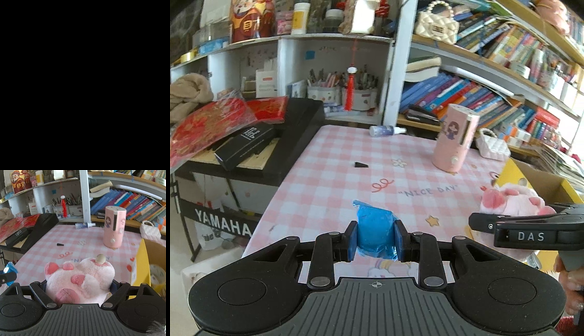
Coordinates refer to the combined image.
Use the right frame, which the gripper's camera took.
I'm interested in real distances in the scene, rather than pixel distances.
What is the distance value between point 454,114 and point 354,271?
0.39 metres

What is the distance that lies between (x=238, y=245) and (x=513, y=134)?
1403 mm

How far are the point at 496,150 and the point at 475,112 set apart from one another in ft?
0.79

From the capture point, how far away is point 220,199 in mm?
899

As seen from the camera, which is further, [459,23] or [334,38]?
[334,38]

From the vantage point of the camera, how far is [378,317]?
1.75 inches

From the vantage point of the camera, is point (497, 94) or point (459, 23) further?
point (497, 94)

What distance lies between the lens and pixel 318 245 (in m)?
0.08

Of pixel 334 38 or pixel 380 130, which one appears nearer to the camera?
pixel 380 130

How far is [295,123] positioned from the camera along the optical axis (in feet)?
1.60

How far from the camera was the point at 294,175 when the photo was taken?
387 millimetres

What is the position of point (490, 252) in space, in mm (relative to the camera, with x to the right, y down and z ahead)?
(52, 34, 74)

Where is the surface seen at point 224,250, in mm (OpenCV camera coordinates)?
(-927, 431, 838)

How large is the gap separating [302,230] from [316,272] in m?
0.24

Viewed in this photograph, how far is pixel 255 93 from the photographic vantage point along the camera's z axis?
2.110 ft

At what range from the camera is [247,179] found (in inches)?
14.94

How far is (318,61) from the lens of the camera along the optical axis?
74.0cm
